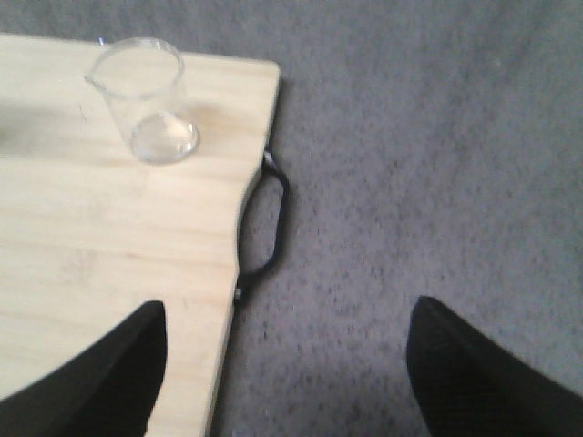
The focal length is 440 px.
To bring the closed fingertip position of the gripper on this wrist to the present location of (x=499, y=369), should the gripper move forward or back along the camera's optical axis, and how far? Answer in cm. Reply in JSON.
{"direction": "back", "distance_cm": 3.6}

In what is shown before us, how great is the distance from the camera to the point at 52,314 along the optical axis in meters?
0.225

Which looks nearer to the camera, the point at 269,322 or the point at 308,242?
the point at 269,322

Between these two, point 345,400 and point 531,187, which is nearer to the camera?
point 345,400

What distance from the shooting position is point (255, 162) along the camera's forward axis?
0.283 m

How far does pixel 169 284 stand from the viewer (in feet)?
0.773

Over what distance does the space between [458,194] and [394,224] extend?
51 mm

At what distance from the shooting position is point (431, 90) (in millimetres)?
350

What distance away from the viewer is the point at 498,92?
351 mm

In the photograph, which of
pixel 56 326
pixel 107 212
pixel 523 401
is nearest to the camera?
pixel 523 401

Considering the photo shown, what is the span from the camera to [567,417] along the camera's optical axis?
0.066m

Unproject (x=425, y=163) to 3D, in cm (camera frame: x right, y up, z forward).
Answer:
(9.1, 3.1, 30.9)

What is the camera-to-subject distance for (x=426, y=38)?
0.387 metres

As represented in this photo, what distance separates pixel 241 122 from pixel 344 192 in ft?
0.276

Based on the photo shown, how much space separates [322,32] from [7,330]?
317mm

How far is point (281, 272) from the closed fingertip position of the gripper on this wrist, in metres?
0.144

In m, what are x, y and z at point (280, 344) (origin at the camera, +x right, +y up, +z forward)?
(-0.008, -0.072, 0.237)

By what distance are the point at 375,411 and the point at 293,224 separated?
115mm

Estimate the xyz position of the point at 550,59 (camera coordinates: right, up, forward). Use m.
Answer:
(0.214, 0.124, 0.376)

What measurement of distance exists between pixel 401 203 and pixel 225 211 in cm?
11.4

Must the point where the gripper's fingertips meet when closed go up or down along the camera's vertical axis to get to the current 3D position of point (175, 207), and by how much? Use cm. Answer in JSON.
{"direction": "up", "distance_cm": 3.3}

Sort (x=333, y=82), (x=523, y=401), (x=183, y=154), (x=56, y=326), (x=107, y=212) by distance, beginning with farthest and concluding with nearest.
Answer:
(x=333, y=82) > (x=183, y=154) > (x=107, y=212) > (x=56, y=326) > (x=523, y=401)

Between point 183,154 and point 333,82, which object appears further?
point 333,82

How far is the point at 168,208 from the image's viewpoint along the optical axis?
0.262 meters

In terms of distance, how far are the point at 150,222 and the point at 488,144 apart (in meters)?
0.236

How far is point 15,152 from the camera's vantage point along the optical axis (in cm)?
28.3

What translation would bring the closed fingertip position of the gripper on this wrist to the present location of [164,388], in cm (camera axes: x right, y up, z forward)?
(-6.1, -5.1, 9.0)
